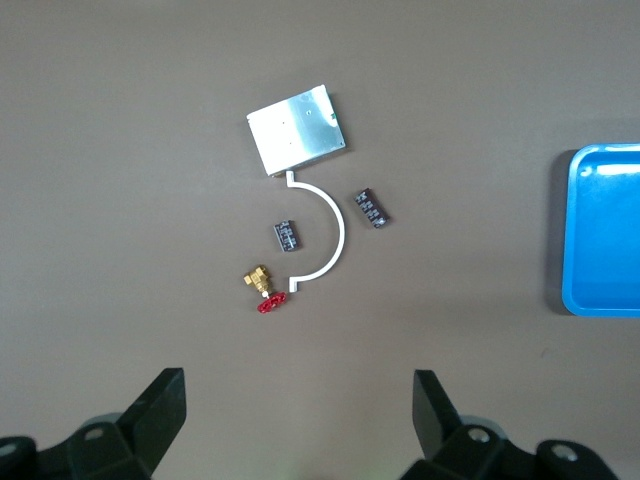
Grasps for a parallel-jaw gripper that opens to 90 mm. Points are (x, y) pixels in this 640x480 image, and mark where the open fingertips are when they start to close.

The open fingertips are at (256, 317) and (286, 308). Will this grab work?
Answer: No

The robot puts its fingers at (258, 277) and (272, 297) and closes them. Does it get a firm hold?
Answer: No

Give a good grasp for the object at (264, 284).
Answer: [[255, 293], [275, 281]]

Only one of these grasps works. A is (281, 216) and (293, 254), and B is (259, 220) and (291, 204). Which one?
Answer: A

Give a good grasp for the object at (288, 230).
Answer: [[274, 240], [300, 230]]

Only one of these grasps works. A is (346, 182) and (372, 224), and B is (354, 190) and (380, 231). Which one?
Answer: B

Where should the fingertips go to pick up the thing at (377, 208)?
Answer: [[359, 217], [382, 200]]

